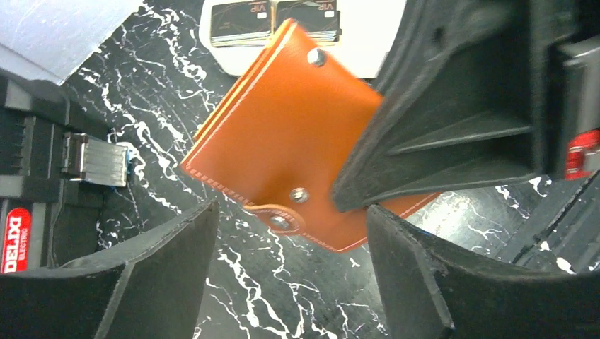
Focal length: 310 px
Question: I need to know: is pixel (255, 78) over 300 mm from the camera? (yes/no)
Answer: no

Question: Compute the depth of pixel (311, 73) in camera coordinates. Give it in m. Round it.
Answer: Roughly 0.11 m.

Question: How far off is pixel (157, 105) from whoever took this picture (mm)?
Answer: Approximately 503 mm.

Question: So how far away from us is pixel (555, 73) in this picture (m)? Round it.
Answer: 0.09 m.

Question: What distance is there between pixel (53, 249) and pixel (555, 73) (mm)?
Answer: They're about 471 mm apart.

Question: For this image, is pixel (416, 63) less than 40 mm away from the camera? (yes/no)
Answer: no

